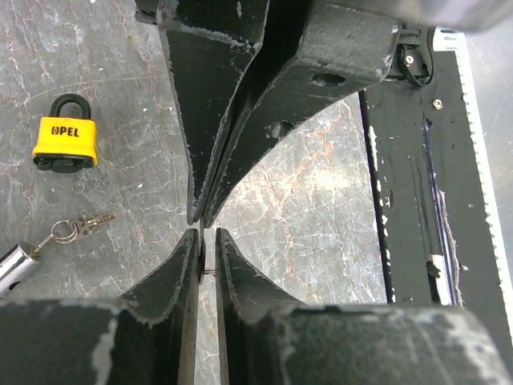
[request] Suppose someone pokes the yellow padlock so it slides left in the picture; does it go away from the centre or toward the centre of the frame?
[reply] away from the centre
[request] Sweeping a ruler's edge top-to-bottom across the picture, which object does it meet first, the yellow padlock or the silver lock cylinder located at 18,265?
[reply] the yellow padlock
